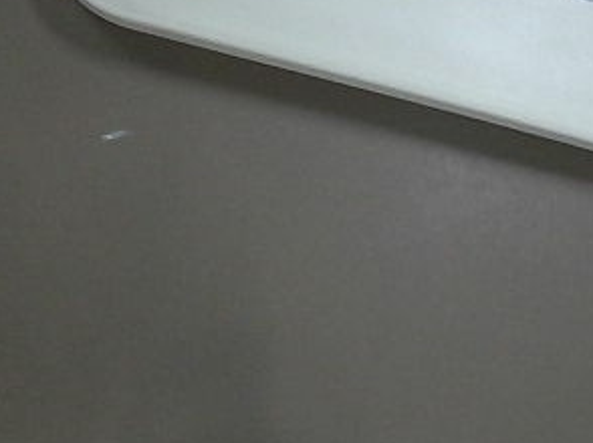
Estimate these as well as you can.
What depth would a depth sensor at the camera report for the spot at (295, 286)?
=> 31.3cm
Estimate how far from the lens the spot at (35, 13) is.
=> 33.1cm
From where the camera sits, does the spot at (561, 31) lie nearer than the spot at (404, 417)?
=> No
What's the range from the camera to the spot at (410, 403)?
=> 30.6cm
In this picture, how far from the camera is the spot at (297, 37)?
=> 34.3cm
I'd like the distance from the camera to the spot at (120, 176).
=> 31.6cm
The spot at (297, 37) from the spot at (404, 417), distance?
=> 14.1cm
